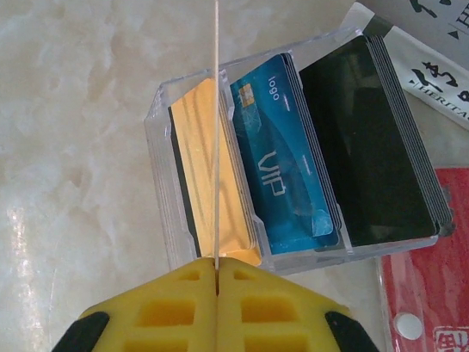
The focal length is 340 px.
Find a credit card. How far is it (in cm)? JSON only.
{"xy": [287, 197], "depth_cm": 15.6}
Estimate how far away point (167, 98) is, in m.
0.188
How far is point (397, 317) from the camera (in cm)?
17.4
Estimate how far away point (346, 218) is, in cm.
15.1
